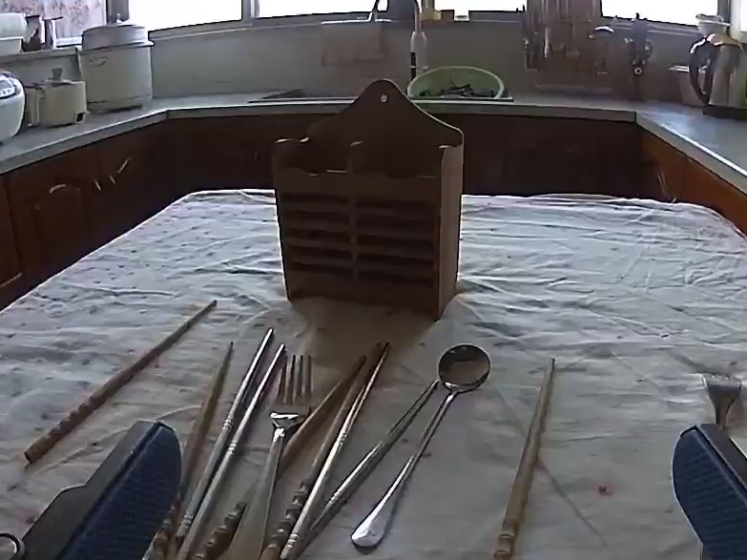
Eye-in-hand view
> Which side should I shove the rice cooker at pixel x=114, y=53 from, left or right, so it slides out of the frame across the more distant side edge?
left
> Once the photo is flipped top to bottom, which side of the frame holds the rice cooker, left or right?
left
